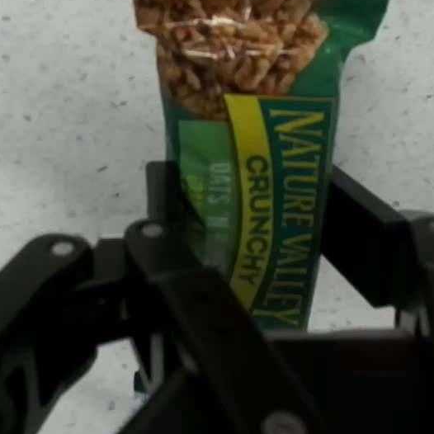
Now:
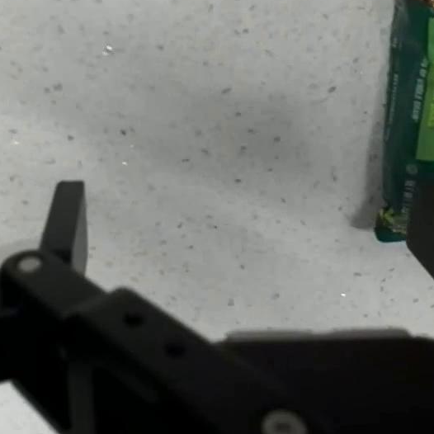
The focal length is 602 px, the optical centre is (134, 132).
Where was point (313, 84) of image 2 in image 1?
hidden
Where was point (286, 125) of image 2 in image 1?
hidden
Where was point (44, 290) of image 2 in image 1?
on the gripper
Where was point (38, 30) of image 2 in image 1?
out of view
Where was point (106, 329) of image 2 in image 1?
on the gripper
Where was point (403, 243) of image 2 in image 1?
hidden
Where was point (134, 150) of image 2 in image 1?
[0, 232]
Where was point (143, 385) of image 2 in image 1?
on the gripper
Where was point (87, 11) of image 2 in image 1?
out of view
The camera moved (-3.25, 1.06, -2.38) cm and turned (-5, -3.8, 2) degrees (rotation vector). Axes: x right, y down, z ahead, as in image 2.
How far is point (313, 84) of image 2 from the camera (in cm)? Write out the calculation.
In image 1: hidden, so can't triangulate
Depth ≈ 22.9 cm
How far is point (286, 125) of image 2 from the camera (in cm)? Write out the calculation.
In image 1: hidden, so can't triangulate
Depth ≈ 23.6 cm
